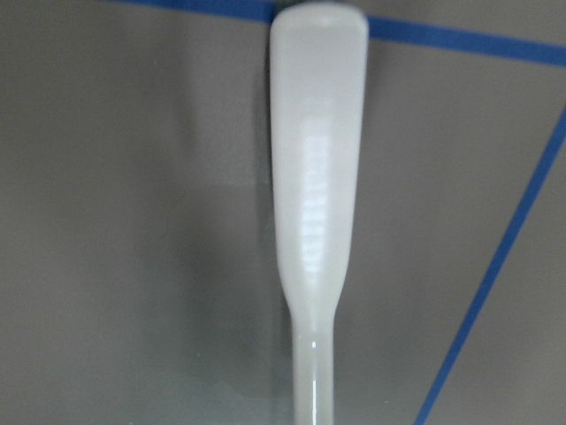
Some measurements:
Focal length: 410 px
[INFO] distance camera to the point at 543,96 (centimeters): 23
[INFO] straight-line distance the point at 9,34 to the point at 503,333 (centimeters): 38
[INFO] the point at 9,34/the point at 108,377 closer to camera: point at 9,34
